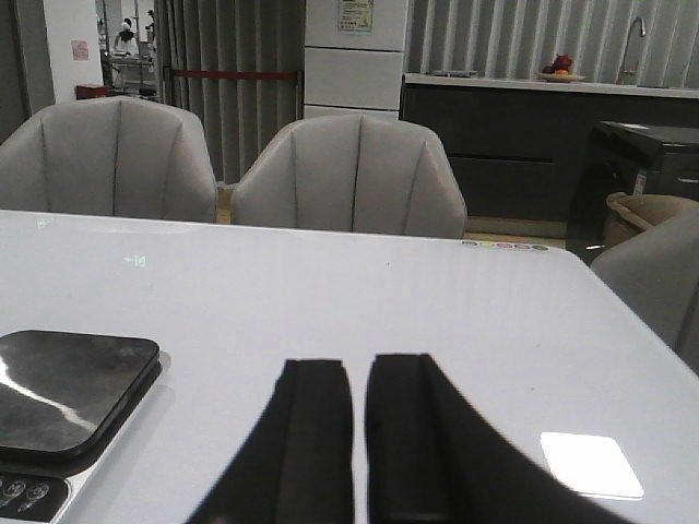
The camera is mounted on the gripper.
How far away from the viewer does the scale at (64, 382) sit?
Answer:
39.8 centimeters
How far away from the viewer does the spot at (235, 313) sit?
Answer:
59.9 centimeters
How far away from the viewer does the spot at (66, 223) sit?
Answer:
86.9 centimeters
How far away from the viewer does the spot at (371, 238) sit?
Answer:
87.1 centimeters
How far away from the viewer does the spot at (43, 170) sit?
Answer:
113.9 centimeters
